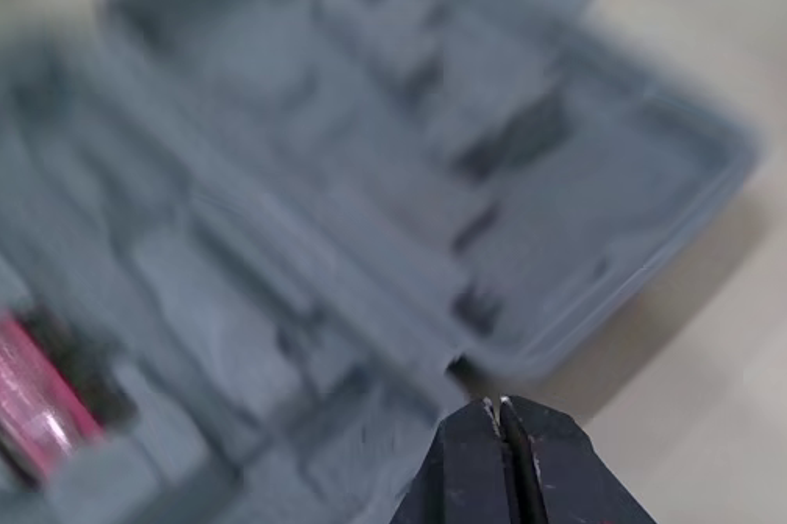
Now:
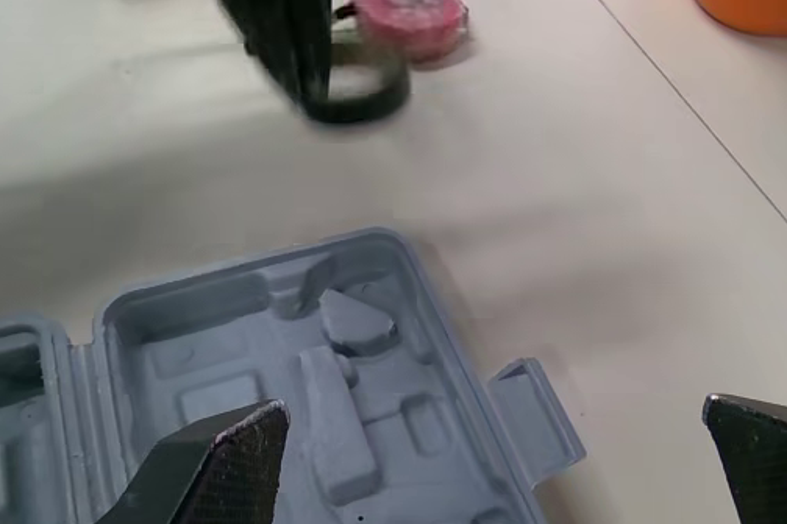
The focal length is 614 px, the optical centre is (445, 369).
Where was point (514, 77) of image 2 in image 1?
out of view
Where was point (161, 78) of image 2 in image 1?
out of view
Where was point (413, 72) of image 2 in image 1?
out of view
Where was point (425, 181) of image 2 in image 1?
out of view
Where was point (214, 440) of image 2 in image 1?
on the gripper
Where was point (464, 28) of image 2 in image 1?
out of view
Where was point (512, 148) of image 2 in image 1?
out of view
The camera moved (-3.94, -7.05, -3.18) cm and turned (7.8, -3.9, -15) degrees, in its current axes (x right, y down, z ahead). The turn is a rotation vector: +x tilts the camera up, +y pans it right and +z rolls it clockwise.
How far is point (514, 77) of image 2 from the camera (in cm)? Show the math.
In image 1: out of view, so can't triangulate
Depth ~ 33.1 cm
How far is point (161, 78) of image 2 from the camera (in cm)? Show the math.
In image 1: out of view, so can't triangulate
Depth ~ 30.6 cm
